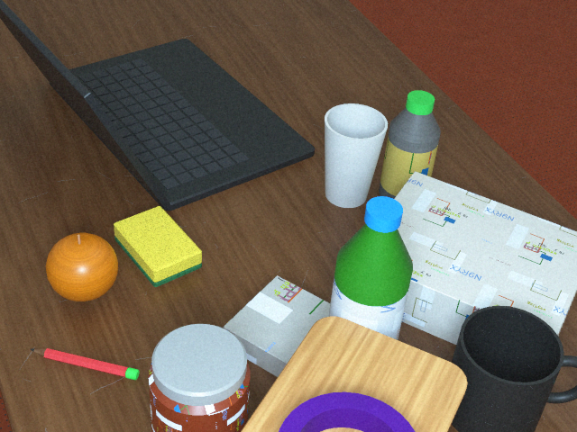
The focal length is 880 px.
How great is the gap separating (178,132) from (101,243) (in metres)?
0.262

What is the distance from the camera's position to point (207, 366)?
2.169 feet

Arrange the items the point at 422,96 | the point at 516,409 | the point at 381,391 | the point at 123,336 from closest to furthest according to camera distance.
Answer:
1. the point at 381,391
2. the point at 516,409
3. the point at 123,336
4. the point at 422,96

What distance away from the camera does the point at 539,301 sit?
0.839 m

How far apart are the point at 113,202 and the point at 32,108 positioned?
0.708 feet

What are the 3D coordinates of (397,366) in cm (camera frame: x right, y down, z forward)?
(8.9, 12.3, 71.7)

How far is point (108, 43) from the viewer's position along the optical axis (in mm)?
1260

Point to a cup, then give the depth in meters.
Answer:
(352, 153), 0.958 meters

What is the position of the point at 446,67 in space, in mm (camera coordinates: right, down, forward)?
(500, -472, 2778)

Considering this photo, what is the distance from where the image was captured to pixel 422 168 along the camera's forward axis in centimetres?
99.0

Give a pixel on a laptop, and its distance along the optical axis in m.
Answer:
[169, 117], 1.112 m

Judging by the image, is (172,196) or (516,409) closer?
(516,409)

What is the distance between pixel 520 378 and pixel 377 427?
0.233 metres

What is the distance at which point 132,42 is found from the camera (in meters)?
1.267

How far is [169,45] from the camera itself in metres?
1.245

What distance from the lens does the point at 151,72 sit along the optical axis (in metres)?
1.188

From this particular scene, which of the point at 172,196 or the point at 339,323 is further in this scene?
the point at 172,196

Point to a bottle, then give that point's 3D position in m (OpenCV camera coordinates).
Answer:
[410,143], at (0.134, -0.080, 0.966)

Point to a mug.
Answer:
(512, 358)

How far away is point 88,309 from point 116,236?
9.8 centimetres

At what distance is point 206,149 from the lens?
1064mm
